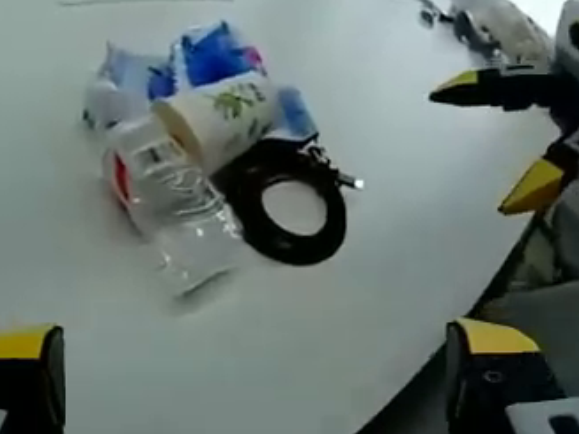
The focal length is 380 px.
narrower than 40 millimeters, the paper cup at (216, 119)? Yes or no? no
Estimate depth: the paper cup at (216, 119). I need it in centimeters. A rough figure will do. about 26 centimeters
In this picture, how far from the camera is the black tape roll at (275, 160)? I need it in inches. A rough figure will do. about 13 inches
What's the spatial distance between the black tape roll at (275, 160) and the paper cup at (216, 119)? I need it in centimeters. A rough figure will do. about 10 centimeters
